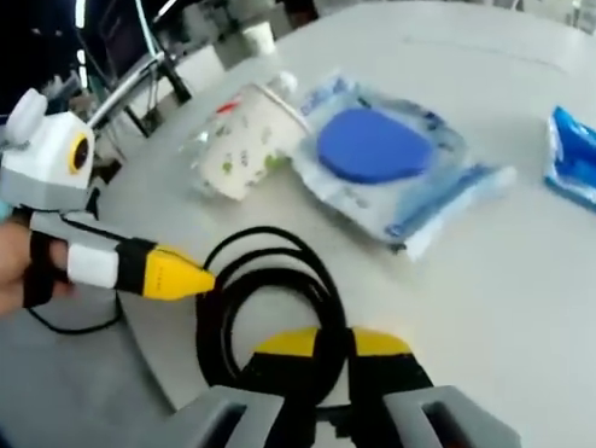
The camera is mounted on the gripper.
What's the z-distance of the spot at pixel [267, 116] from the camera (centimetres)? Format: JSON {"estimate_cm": 16.7}
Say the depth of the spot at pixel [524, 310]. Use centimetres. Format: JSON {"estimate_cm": 9.0}
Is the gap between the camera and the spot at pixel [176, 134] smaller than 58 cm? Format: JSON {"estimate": true}
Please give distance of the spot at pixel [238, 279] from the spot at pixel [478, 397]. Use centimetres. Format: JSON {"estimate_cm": 16.1}
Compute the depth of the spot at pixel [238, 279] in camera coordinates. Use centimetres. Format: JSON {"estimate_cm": 16.8}
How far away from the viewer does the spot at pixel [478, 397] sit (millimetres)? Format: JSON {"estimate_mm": 79}
